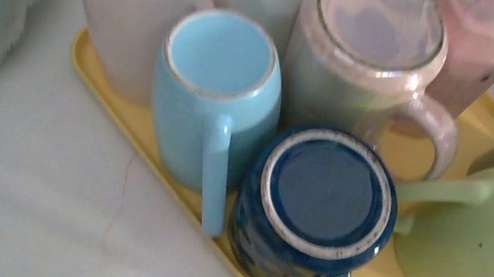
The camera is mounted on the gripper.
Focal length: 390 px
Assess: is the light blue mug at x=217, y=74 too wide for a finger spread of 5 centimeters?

Yep.

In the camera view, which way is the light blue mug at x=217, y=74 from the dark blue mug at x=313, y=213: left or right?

Left.

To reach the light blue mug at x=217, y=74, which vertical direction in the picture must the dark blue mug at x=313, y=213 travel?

Up.

